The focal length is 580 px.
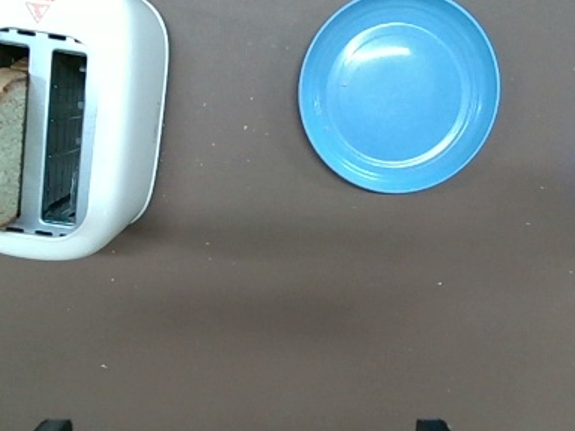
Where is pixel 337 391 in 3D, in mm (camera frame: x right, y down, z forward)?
(57, 201, 662)

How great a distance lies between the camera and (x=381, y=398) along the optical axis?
66.7 cm

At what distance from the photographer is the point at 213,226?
2.014 feet

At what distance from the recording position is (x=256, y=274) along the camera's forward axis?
0.63 m

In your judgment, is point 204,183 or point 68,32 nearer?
point 68,32

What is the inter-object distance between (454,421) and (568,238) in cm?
24.7

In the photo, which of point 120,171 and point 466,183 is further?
point 466,183

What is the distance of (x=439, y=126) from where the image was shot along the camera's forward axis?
1.949 feet

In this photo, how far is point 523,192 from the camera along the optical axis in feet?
2.04

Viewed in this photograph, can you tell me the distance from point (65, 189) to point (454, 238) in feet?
1.31

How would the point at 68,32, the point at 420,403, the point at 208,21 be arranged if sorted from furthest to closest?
1. the point at 420,403
2. the point at 208,21
3. the point at 68,32

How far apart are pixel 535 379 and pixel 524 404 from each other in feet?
0.11

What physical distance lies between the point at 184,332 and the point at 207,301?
0.04m

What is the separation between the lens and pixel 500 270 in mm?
641

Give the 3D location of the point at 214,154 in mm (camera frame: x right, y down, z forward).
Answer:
(-75, -62, 598)

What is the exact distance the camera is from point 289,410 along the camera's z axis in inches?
26.16

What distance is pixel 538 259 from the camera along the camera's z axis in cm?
64.0

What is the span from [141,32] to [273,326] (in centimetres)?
34.1

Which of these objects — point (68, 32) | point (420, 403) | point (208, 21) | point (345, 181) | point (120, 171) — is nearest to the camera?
point (68, 32)

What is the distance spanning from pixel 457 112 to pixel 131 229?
359 millimetres

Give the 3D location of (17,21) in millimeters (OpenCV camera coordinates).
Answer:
(-192, -138, 407)

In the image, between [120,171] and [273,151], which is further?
[273,151]

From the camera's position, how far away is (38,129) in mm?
430
